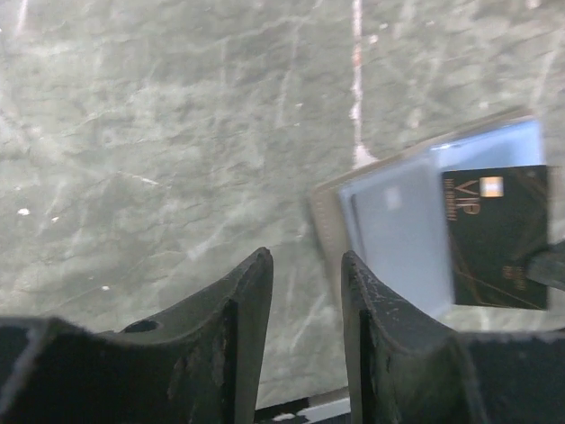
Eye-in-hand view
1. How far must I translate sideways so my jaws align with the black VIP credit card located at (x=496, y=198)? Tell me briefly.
Should be 9.9 cm right.
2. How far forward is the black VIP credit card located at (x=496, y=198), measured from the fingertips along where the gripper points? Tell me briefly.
Looks like 5.6 cm.
